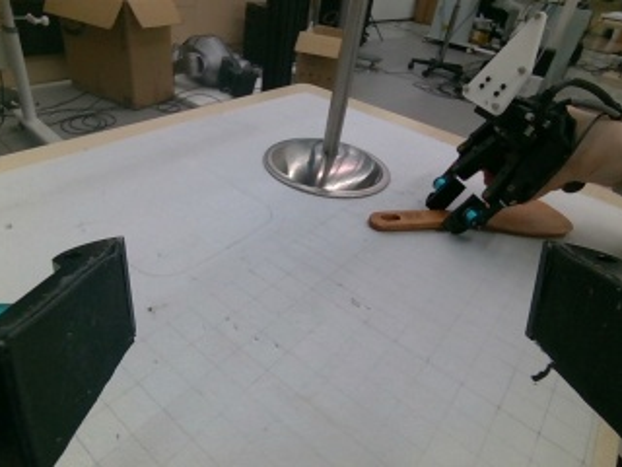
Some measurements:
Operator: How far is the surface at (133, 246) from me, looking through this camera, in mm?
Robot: Somewhere near 333 mm.
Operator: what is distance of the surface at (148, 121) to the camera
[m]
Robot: That's 0.537 m.
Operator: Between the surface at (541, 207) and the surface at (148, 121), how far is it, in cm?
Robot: I'd say 48.4 cm.
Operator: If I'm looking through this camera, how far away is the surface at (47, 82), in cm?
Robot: Approximately 228.8 cm.
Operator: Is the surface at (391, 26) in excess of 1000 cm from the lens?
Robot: no
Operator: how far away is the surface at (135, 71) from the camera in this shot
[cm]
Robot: Maybe 209.0 cm.
